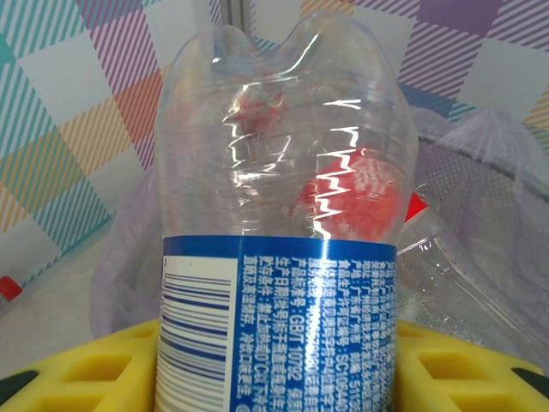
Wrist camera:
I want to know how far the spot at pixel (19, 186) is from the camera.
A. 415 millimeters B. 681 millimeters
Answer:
A
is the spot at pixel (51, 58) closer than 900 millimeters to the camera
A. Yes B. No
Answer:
A
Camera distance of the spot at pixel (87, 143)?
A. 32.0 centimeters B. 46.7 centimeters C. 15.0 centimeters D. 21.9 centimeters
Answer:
B
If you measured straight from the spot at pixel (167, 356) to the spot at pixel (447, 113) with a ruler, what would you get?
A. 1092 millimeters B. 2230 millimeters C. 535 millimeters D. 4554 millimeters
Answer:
C
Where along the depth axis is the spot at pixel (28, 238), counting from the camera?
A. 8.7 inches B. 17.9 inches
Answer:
B
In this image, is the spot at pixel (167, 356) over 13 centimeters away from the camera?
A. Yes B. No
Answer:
B
